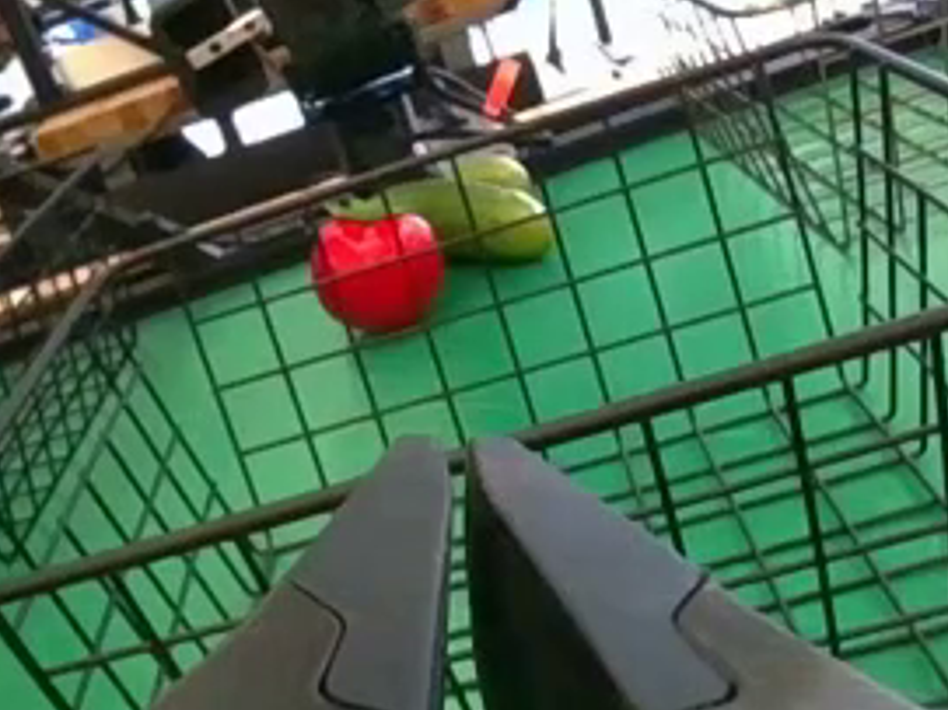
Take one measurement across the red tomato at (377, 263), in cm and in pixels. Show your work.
True size ~ 5.8 cm
Endpoints: (377, 222), (377, 330)
Apparent size = 330 - 222 = 108 px
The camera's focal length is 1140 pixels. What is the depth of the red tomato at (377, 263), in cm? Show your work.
Distance = focal length * true size / apparent size = 1140 * 5.8 / 108 = 61.2 cm
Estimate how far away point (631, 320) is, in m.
0.510
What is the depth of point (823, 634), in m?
0.305
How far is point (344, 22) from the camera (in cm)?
53.7
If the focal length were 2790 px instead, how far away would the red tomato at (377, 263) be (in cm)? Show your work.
Distance = focal length * true size / apparent size = 2790 * 5.8 / 108 = 149.8 cm
